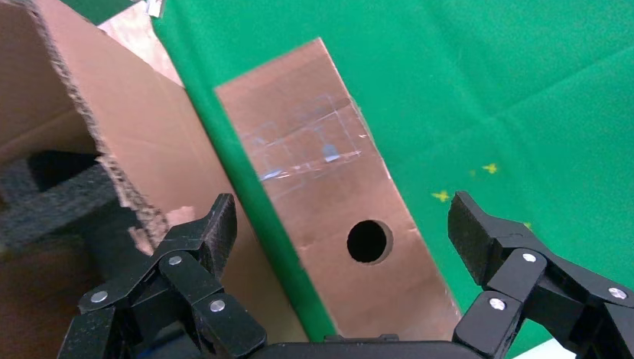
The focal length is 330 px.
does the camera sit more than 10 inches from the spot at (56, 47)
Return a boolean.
False
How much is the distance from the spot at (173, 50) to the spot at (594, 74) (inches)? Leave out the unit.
19.0
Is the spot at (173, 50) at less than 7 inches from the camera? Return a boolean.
False
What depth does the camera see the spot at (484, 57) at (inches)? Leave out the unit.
14.9
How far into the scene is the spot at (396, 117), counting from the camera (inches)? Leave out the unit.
15.0
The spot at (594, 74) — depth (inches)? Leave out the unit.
15.1
